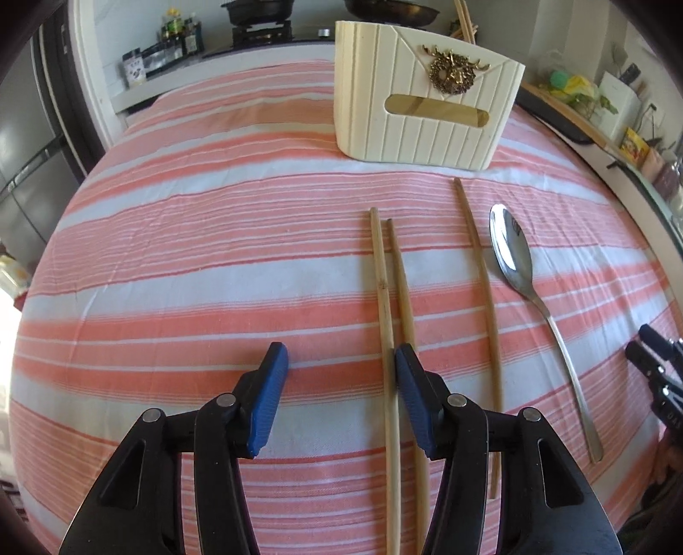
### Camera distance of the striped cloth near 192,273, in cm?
I'd estimate 14.6 cm.

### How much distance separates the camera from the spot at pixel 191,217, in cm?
I'd say 17.1 cm.

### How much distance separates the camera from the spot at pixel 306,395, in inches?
Its depth is about 4.5 in.

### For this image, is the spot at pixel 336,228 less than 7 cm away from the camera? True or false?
False.

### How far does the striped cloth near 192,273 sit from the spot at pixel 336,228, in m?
Approximately 0.096 m.

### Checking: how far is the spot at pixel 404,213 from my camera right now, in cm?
It's roughly 17.8 cm from the lens.

